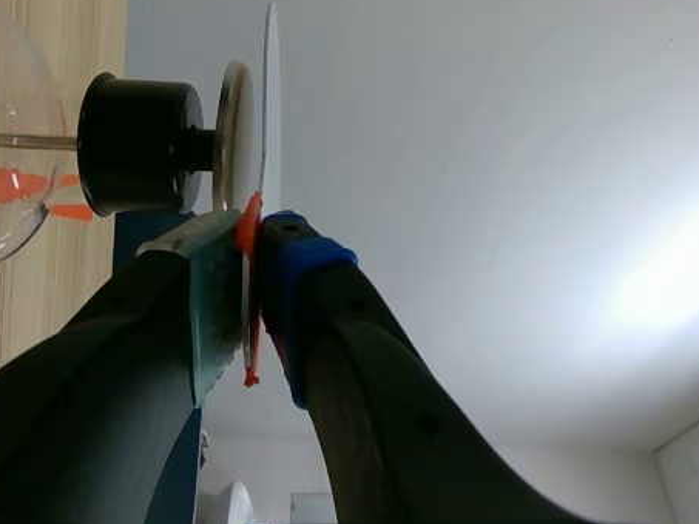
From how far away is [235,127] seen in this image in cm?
14.5

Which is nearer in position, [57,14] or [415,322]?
[57,14]

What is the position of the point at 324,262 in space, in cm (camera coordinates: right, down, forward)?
(-0.4, 0.0, 10.5)

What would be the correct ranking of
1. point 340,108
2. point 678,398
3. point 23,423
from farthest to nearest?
point 678,398 > point 340,108 > point 23,423

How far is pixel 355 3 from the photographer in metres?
1.049

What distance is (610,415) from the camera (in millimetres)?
2458

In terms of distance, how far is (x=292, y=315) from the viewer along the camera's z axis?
104 millimetres

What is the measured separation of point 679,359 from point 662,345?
0.398 ft

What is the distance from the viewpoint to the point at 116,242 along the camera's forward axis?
1.868ft

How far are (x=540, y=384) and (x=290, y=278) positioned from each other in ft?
7.567

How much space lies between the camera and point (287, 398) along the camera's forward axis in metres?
2.376

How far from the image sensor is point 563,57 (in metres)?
1.159

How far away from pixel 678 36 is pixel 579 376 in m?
1.362

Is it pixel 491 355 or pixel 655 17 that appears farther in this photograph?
pixel 491 355

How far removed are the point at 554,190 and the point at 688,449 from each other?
66.21 inches

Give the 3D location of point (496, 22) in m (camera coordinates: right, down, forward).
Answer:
(0.268, -0.440, 1.093)

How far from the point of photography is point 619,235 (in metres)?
1.585
